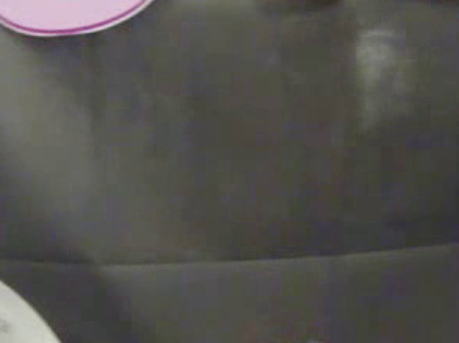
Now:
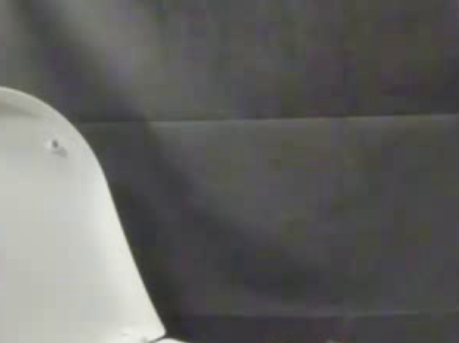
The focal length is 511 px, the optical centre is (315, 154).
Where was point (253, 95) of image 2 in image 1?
[231, 230]
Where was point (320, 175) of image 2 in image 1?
[312, 321]
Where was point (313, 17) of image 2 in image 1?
[309, 135]
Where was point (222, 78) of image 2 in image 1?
[191, 208]
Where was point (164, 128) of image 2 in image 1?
[114, 269]
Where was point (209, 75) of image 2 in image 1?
[174, 204]
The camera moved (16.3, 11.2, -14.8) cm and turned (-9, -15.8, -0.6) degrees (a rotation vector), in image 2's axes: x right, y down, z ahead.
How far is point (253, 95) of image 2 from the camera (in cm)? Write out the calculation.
In image 1: (231, 230)
Lens distortion: too large to triangulate
Depth by eye ≈ 76.9 cm
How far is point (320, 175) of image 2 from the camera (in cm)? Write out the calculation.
In image 1: (312, 321)
Lens distortion: too large to triangulate
Depth by eye ≈ 78.8 cm
